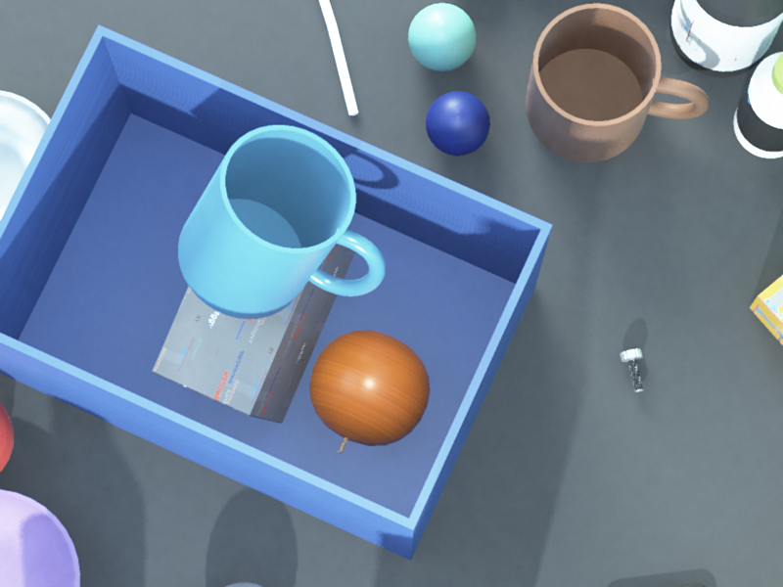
1. What depth does the camera see the bolt near x=633, y=367 at?
A. 346cm B. 161cm C. 75cm
B
2. how far between the mug near x=282, y=209 and the ball near x=441, y=37
A. 27cm B. 18cm
B
3. What depth would a depth sensor at the camera report for the mug near x=282, y=209?
A. 239cm B. 153cm
B
4. In this picture, how far from the camera is the point at x=290, y=561?
A. 22cm B. 83cm C. 43cm D. 159cm
D
